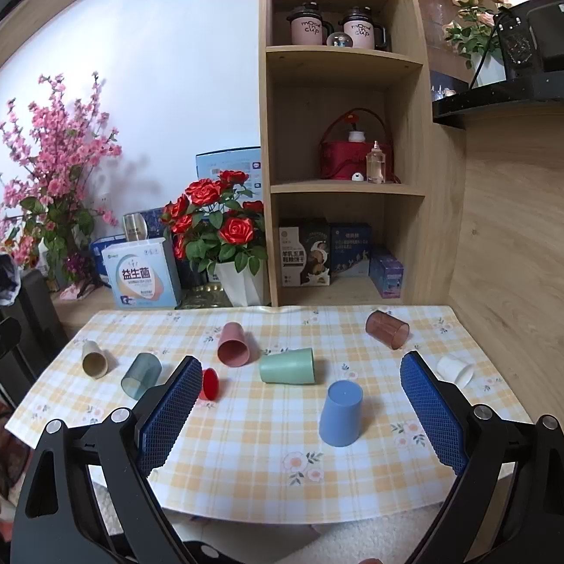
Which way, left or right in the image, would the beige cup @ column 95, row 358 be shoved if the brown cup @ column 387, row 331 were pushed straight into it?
left
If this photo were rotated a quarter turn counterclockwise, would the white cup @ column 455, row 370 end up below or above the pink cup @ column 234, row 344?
above
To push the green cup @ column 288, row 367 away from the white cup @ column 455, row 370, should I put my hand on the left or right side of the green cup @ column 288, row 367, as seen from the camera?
right
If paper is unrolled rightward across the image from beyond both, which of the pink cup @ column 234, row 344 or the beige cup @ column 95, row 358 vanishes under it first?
the beige cup
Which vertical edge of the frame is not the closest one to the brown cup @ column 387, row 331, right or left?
left
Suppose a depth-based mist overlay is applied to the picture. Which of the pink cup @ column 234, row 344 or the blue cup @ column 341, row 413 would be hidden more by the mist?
the pink cup
